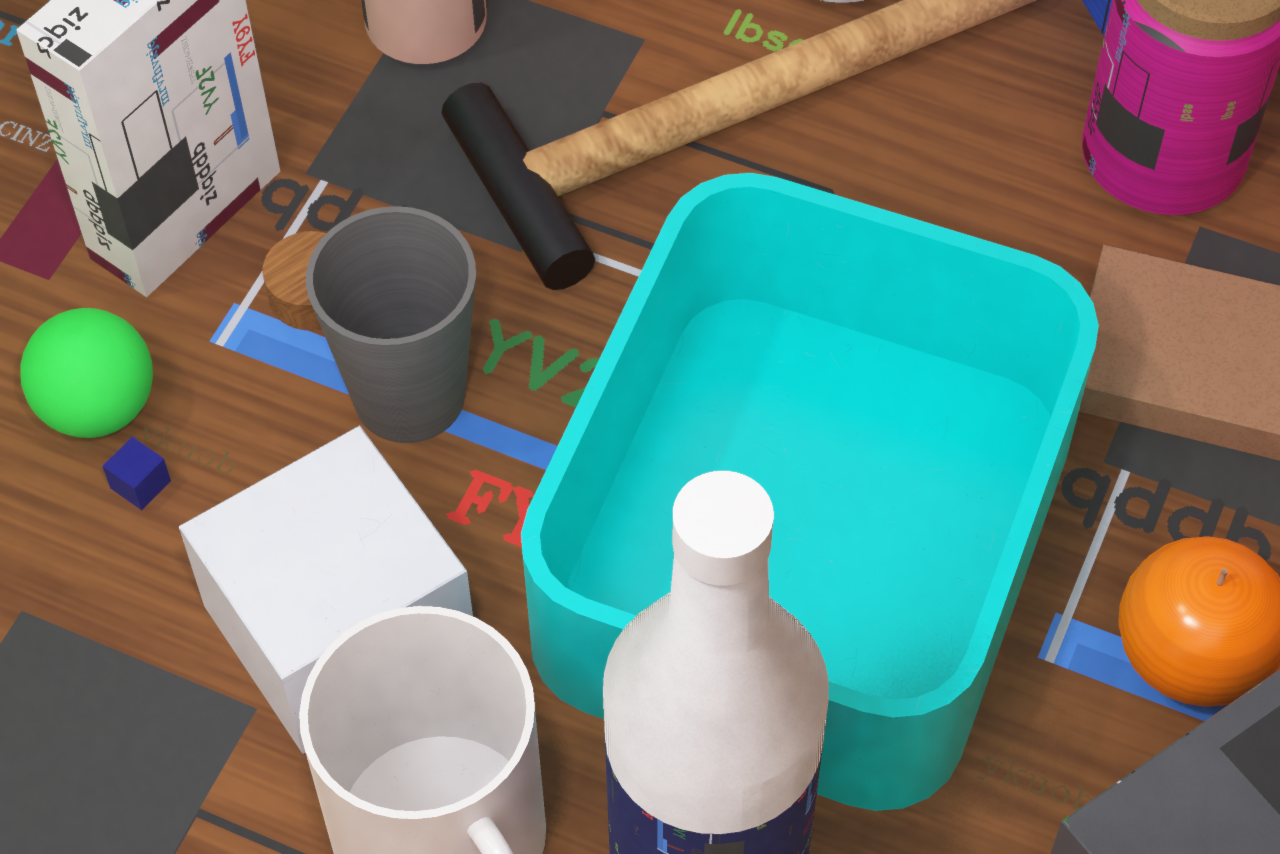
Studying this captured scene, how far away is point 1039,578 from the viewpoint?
1087 millimetres

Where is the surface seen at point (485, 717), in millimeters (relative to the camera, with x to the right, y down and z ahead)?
(-62, 116, 1019)

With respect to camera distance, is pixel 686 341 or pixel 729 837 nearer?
pixel 729 837

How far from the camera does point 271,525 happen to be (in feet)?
3.36

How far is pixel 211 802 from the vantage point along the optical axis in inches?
40.73

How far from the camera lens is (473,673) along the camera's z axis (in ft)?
3.24

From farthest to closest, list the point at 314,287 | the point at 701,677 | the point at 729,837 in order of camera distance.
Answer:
1. the point at 314,287
2. the point at 729,837
3. the point at 701,677

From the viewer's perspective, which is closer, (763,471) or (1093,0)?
(763,471)

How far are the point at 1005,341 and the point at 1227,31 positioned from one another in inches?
6.38

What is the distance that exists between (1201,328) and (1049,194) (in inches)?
4.31

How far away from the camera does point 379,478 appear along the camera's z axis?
103.4 cm

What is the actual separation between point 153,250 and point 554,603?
0.952 feet

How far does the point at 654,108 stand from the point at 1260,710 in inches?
16.10

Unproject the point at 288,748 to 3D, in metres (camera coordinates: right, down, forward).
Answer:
(-0.145, 0.132, 1.047)

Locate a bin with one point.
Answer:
(849, 443)

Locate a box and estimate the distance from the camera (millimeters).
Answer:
[151, 123], 1095 millimeters

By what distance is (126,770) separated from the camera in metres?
1.04

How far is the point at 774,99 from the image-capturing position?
47.59 inches

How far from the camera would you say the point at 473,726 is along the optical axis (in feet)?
3.38
